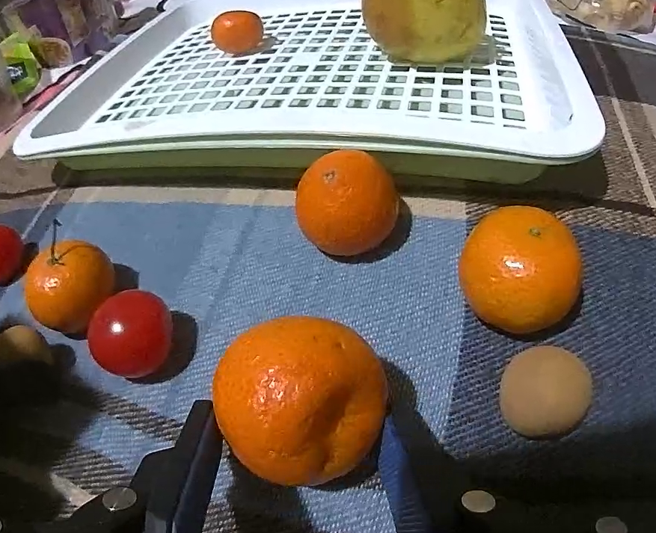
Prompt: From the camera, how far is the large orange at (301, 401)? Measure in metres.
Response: 0.096 m.

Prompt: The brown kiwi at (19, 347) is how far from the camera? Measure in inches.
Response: Somewhere near 5.5 in.

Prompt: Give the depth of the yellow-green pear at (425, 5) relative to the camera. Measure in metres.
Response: I'd estimate 0.205 m.

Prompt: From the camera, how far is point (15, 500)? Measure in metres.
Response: It's 0.120 m away.

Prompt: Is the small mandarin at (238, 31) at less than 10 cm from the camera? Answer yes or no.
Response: No.

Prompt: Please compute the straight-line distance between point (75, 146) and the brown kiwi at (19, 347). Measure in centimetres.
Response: It comes to 11.2 cm.

